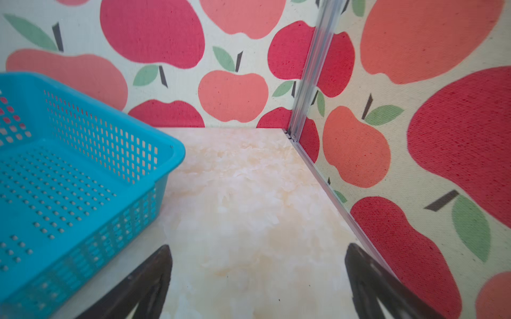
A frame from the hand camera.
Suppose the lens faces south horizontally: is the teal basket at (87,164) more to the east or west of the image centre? east
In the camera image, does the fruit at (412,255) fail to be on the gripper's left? yes
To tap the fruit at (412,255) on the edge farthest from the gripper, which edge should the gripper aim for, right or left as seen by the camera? right
